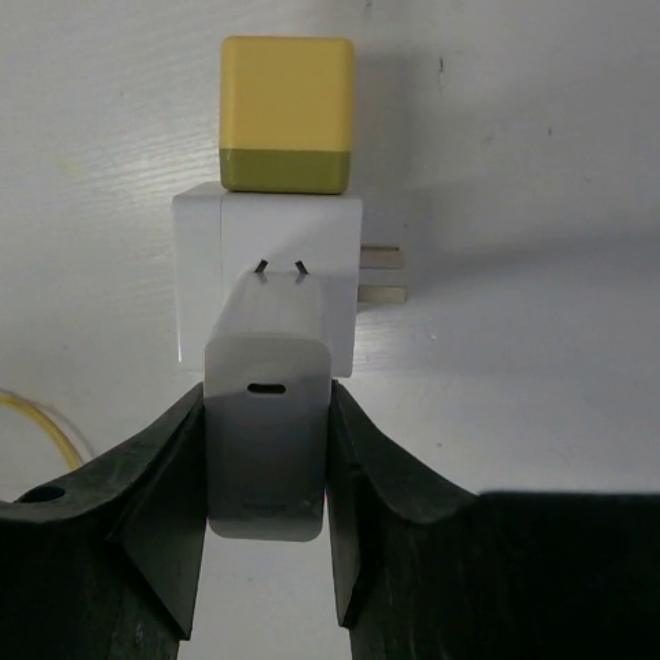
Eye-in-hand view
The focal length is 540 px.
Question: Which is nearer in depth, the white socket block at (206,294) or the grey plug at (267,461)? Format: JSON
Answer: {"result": "grey plug"}

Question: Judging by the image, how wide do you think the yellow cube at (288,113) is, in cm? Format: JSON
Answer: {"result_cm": 3.9}

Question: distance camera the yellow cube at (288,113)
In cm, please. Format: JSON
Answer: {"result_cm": 15.9}

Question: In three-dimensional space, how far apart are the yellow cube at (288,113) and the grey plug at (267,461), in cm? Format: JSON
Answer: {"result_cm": 10.0}

